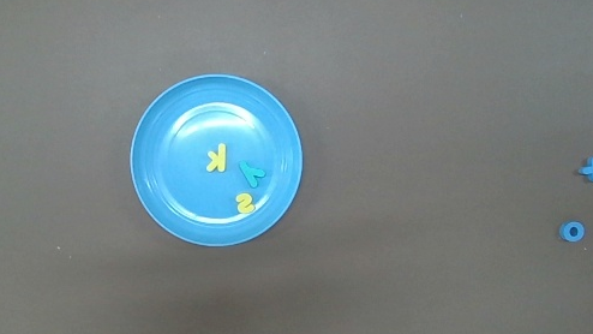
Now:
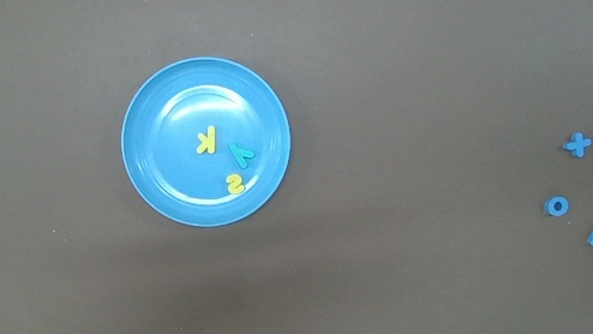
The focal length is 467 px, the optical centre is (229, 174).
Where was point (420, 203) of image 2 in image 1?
[433, 226]
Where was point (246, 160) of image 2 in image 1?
[257, 179]
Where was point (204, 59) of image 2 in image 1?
[216, 76]
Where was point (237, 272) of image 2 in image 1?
[244, 293]
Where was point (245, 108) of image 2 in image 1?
[256, 126]
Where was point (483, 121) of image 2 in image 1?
[497, 144]
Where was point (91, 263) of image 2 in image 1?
[96, 281]
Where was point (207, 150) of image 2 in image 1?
[217, 168]
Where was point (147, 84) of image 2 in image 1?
[157, 101]
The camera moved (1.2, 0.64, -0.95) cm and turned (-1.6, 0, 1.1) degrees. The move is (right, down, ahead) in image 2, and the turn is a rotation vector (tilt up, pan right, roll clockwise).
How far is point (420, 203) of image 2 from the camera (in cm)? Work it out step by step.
In image 1: (433, 226)
Lens distortion: small
With the camera's turn undone = (433, 226) rotated by (1.6, 0, -1.1) degrees = (433, 209)
Disparity in x = 433 - 420 = 13 px
Pixels from centre = 433 - 229 = 204 px
Depth = (focal length × move right - pixels from centre × move ahead) / disparity = (467 × 1.2 - 204 × (-0.95)) / 13 = (560.4 - (-193.8)) / 13 = 754.2 / 13 = 58.0 cm
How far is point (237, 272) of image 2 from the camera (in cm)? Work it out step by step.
In image 1: (244, 293)
Lens distortion: small
With the camera's turn undone = (244, 293) rotated by (1.6, 0, -1.1) degrees = (246, 279)
Disparity in x = 246 - 237 = 9 px, too small to triangulate
Estimated depth ≈ 58.2 cm
